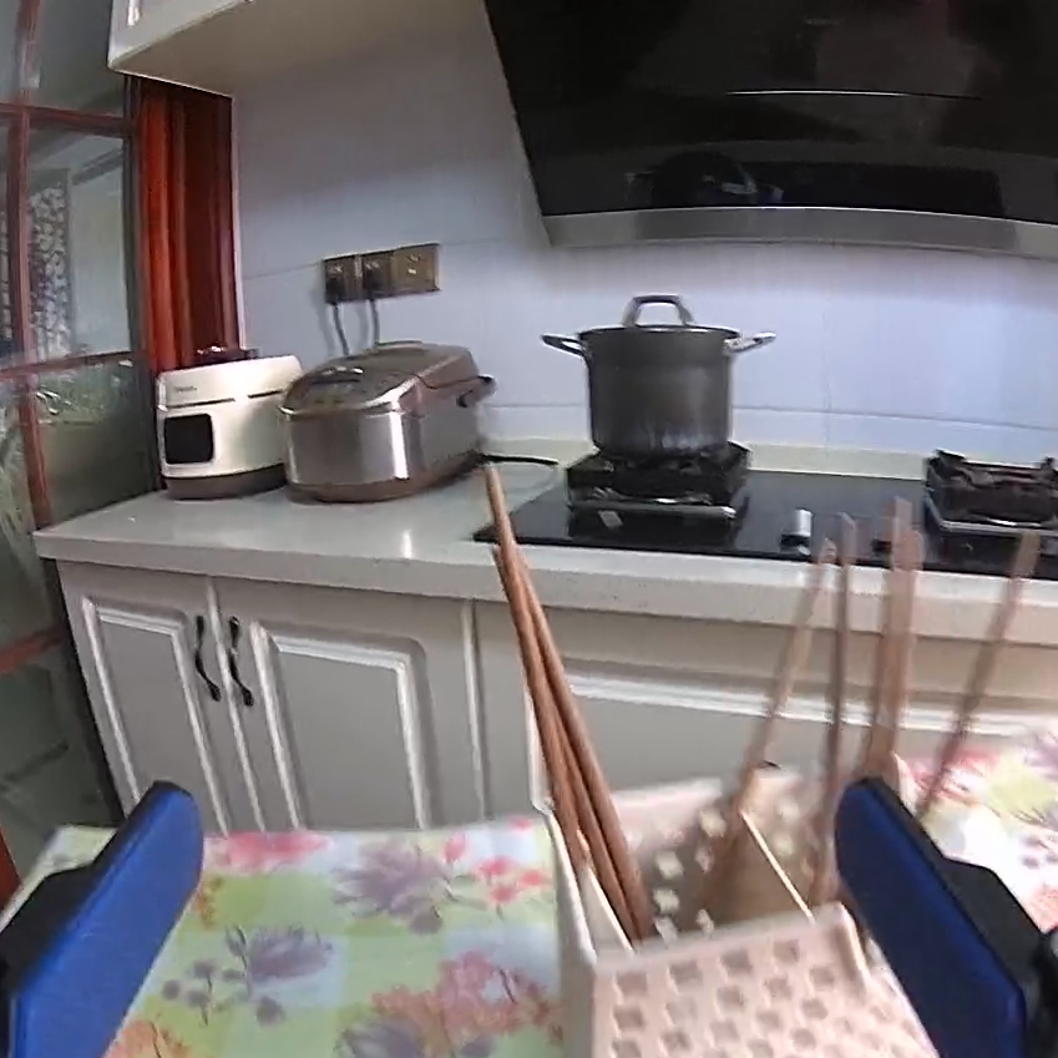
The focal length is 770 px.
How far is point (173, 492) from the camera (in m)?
1.236
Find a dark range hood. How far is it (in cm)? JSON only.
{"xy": [823, 31], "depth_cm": 76.4}
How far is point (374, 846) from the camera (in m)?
0.486
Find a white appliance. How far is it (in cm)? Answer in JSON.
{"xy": [221, 430], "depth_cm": 115.8}
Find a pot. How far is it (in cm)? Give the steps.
Location: (657, 385)
Edges: (543, 338), (730, 409)
Apparent span = sqrt((730 - 543)^2 + (409 - 338)^2) = 200 px
Physical span ≈ 25.1 cm
Distance = focal length * physical span / apparent span = 770 * 25.1 / 200 = 96.6 cm
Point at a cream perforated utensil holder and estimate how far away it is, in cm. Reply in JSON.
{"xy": [698, 1038], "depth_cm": 22.1}
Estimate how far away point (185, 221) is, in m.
1.424
